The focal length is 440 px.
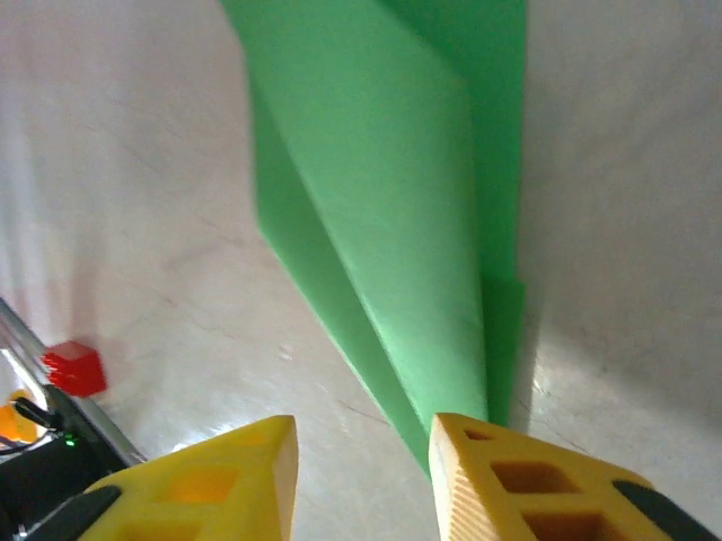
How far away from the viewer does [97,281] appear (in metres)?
0.298

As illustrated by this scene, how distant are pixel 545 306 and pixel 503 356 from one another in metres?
0.019

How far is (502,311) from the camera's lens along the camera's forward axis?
114mm

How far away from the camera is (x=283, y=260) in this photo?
0.166m

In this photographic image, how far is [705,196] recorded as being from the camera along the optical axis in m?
0.082

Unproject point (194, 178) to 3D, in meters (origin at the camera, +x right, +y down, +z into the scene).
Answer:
(-0.070, -0.040, 0.191)

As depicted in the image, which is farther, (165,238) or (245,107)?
(165,238)

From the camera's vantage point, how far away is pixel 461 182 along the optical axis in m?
0.112

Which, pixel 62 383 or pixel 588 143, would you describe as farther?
pixel 62 383

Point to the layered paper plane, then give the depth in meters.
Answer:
(395, 203), 0.127 meters

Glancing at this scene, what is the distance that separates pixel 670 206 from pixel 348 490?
0.149 metres

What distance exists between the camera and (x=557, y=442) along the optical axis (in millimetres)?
113

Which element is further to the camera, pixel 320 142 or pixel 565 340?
pixel 320 142

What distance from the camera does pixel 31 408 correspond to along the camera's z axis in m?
0.431

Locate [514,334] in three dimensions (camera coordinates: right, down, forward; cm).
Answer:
(4.1, 1.6, 11.4)

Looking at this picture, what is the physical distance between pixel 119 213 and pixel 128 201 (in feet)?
0.055

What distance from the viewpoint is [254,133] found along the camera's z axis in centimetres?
15.9

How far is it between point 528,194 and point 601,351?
0.040 meters
